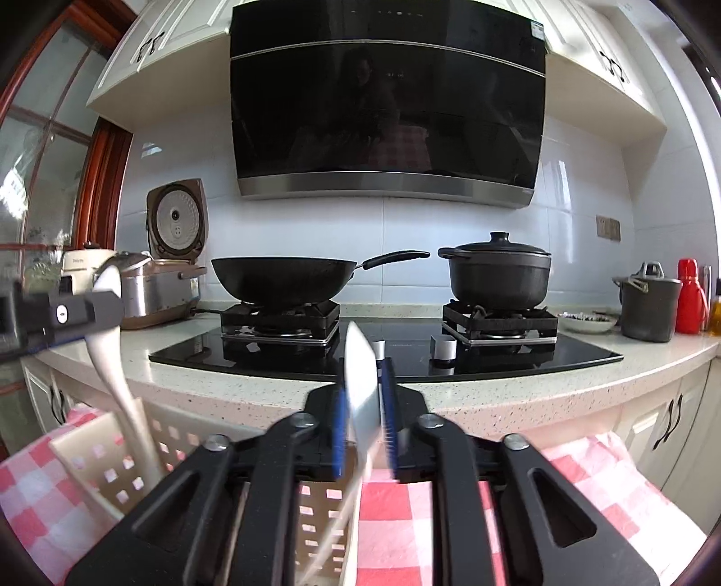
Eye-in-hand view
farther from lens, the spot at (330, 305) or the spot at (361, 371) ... the spot at (330, 305)
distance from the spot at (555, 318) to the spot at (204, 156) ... 117 cm
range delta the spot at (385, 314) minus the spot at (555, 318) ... 36 cm
